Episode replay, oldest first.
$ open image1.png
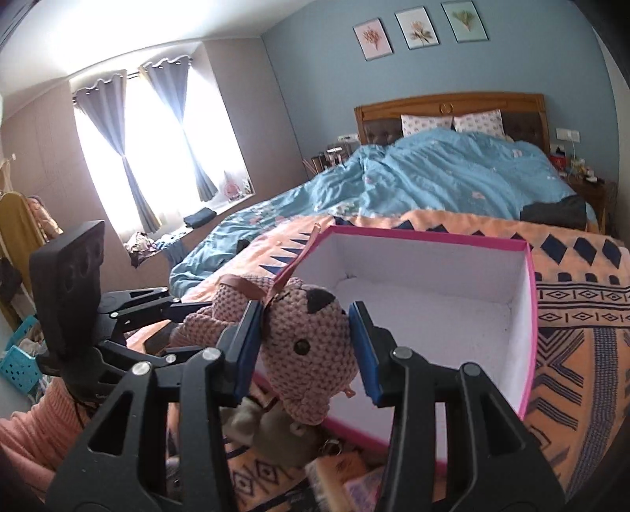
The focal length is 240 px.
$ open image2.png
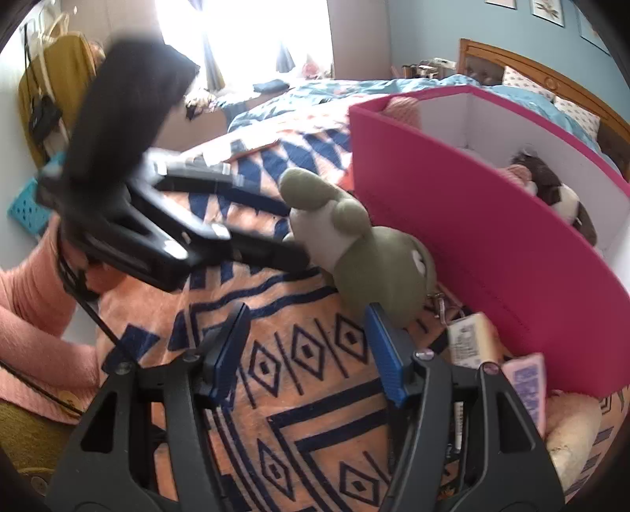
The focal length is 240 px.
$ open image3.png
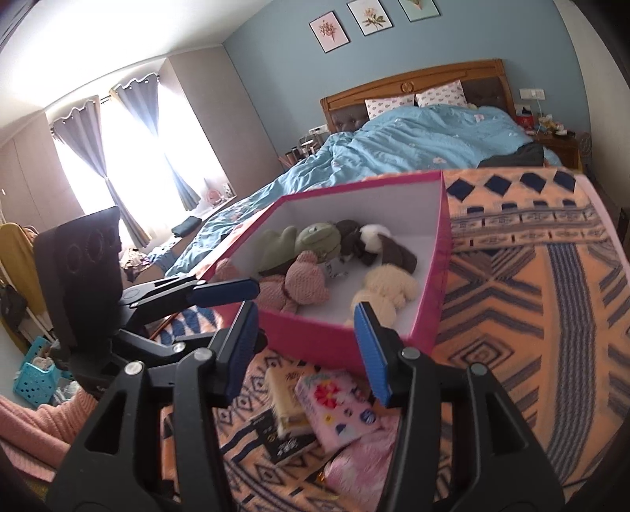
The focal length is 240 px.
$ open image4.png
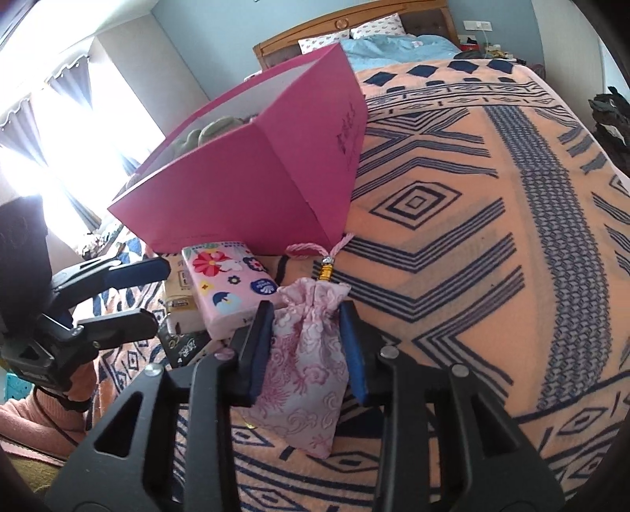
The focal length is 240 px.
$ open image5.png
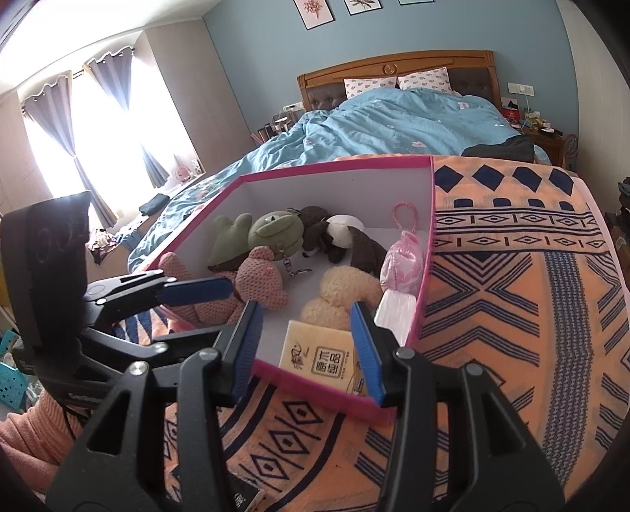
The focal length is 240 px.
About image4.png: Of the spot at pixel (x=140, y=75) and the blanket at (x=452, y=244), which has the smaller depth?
The closer one is the blanket at (x=452, y=244).
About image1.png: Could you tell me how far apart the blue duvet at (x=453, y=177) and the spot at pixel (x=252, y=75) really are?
Around 2.49 m, point to point.
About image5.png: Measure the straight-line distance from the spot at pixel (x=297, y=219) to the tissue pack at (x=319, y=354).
It comes to 0.16 m.
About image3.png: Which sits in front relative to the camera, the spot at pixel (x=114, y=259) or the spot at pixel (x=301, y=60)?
the spot at pixel (x=114, y=259)
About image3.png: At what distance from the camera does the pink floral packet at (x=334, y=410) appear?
The camera is 0.16 m from the pink floral packet at (x=334, y=410).
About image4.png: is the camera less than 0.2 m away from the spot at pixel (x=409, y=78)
No
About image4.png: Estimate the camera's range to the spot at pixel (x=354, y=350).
The camera is 0.09 m from the spot at pixel (x=354, y=350).
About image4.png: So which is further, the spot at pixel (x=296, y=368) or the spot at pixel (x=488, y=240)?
The spot at pixel (x=488, y=240) lies farther out.
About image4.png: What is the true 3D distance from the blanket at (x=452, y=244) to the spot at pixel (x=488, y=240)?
~0.03 m
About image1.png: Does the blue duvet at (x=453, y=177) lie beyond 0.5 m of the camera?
Yes
